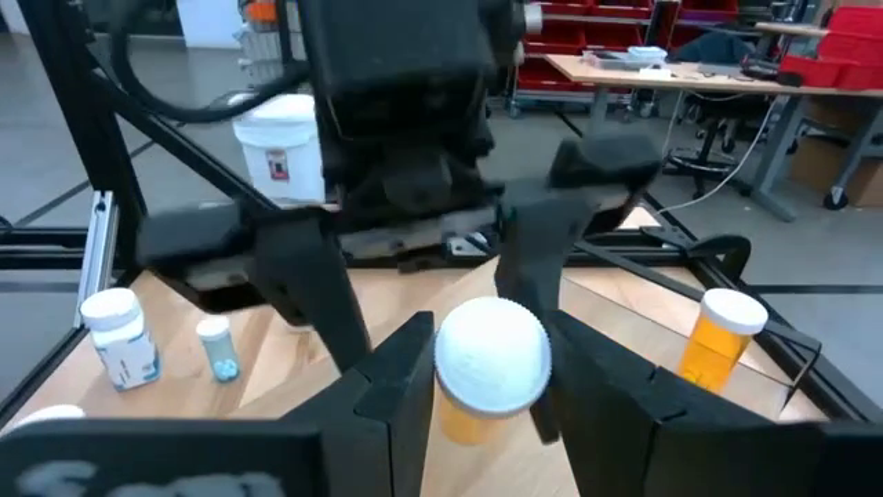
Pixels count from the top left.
which nearer the bottle located at <112, 312> or the white cap located at <491, 338> ... the white cap
the bottle located at <112, 312> overall length ... 9.0 centimetres
true distance the white cap located at <491, 338> to the bottle located at <112, 312> ... 39.5 centimetres
